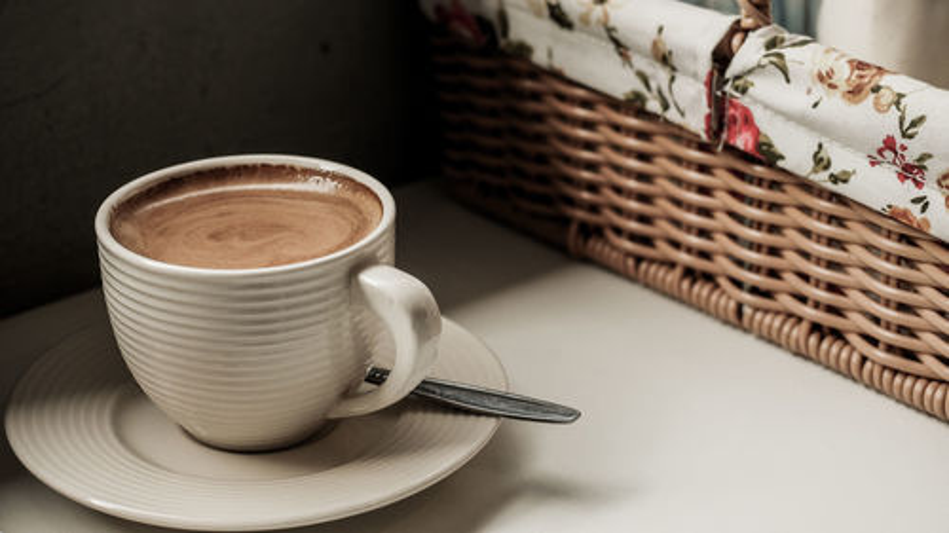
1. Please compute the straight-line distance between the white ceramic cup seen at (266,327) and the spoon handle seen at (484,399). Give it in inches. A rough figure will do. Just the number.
3
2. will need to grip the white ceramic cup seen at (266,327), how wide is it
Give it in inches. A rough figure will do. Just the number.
3
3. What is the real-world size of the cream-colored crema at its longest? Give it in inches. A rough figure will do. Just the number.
3
